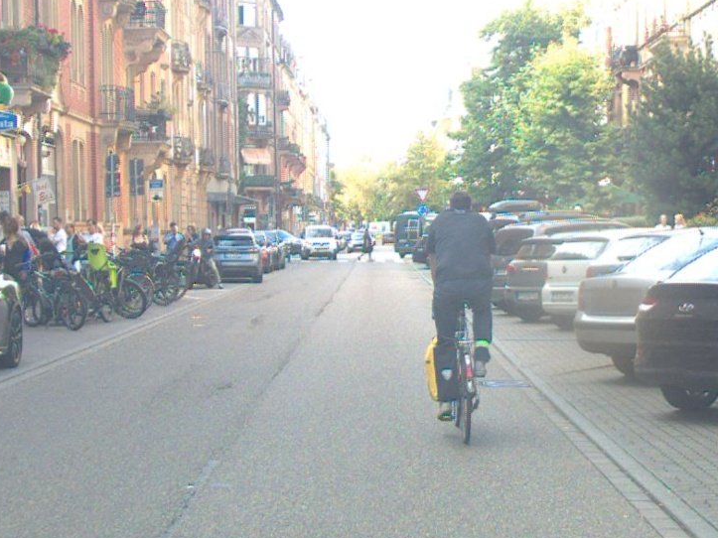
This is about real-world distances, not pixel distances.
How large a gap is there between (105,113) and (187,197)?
19.9 m

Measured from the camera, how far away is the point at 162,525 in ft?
28.0

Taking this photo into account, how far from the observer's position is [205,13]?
73004 millimetres

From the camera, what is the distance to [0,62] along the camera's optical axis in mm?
34959

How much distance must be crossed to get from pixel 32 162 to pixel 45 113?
158cm

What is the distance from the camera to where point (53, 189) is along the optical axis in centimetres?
3619

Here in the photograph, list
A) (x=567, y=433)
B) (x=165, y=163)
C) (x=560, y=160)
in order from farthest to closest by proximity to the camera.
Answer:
(x=560, y=160)
(x=165, y=163)
(x=567, y=433)

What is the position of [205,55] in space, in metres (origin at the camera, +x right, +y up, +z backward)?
(-7.26, 9.64, -75.87)

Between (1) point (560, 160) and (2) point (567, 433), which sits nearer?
(2) point (567, 433)

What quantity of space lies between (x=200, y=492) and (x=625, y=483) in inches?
103

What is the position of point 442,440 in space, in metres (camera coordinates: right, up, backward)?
(0.63, -1.22, -12.03)

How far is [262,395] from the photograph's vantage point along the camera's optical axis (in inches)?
612

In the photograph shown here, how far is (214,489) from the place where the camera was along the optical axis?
9.81 meters

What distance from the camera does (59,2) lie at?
41.4 m

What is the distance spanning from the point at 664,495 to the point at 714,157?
125ft

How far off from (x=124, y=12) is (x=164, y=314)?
2017cm

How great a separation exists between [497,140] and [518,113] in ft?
6.44

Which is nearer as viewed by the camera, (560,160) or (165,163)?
(165,163)

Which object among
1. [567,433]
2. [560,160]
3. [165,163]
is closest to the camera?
[567,433]

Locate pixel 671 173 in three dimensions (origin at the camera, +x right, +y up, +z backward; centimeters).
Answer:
(905, 264, -4603)

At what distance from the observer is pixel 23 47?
3457 cm

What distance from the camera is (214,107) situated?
79.2 meters
